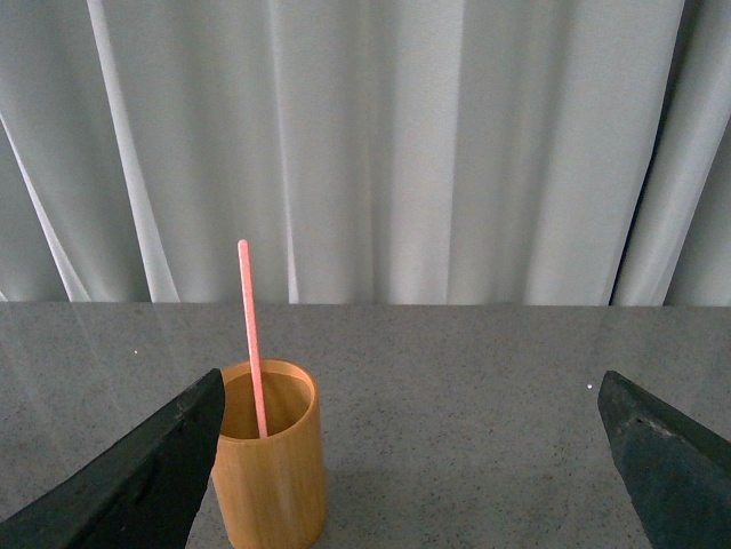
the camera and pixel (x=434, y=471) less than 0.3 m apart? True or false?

false

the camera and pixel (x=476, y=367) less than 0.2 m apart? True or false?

false

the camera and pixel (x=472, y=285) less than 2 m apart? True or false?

true

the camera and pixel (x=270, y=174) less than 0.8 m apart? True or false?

true

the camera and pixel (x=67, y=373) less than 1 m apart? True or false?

true

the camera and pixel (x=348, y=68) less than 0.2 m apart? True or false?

false

